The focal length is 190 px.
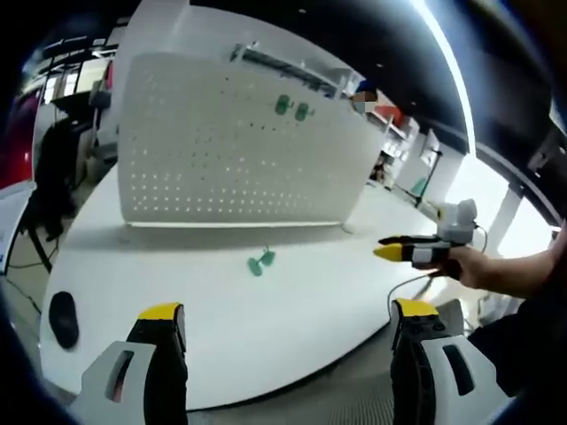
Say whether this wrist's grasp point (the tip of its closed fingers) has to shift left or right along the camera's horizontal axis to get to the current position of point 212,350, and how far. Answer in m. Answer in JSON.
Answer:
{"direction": "left", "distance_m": 0.104}

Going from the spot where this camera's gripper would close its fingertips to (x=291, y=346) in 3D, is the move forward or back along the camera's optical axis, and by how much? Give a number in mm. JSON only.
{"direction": "forward", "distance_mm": 128}

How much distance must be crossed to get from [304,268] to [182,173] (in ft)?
1.125

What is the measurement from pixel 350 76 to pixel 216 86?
3017 millimetres

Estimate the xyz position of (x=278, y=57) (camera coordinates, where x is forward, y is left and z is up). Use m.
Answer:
(1.697, 0.092, 1.955)

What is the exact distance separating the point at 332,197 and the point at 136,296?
0.577 metres

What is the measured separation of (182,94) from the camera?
0.246 metres

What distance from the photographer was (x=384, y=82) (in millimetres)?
2700

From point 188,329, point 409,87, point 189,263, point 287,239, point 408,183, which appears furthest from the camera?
point 408,183

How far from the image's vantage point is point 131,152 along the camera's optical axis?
255mm

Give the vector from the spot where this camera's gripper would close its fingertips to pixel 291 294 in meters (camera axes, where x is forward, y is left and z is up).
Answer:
(0.228, -0.012, -0.103)

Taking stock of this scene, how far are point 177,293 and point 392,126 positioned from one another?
449.1 cm

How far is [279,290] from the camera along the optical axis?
1.151 feet

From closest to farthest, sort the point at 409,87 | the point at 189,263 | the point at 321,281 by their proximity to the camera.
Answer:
1. the point at 189,263
2. the point at 321,281
3. the point at 409,87

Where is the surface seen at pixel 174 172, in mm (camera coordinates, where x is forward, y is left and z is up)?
(326, 226, 90)

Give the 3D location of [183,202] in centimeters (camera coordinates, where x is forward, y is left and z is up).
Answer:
(37.4, 22.6, 3.2)

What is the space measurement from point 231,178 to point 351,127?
346mm

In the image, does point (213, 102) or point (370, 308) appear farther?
point (370, 308)

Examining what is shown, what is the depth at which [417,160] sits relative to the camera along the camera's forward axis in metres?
4.140

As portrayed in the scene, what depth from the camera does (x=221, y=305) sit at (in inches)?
11.09

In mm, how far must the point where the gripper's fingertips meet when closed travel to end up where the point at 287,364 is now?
201

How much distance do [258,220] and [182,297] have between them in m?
0.292

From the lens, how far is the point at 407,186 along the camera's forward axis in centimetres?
439.2

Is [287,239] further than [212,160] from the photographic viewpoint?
Yes

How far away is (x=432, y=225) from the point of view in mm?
1378

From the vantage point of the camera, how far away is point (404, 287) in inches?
18.50

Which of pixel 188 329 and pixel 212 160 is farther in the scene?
pixel 212 160
